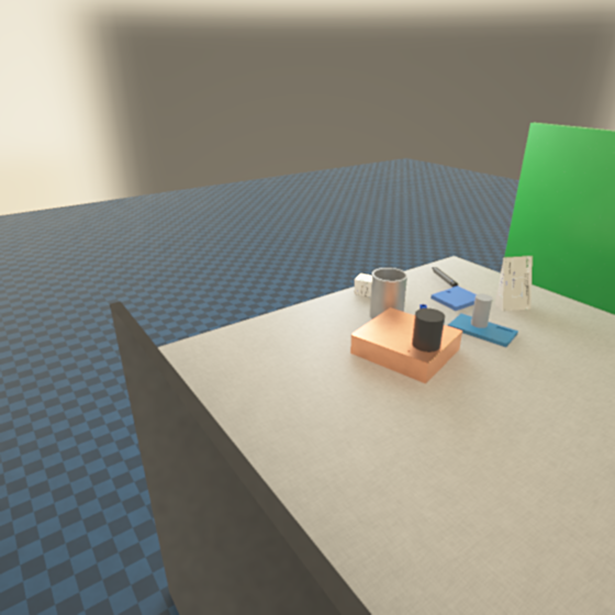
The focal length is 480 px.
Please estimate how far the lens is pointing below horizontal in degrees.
27°
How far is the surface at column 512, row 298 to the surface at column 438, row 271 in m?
0.223 metres
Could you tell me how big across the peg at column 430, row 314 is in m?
0.053 metres
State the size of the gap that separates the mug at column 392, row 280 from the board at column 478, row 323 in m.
0.097 metres
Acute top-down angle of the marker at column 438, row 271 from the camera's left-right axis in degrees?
76°
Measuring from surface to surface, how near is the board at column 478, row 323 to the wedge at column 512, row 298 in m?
0.087 metres
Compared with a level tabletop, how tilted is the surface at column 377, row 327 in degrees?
0°
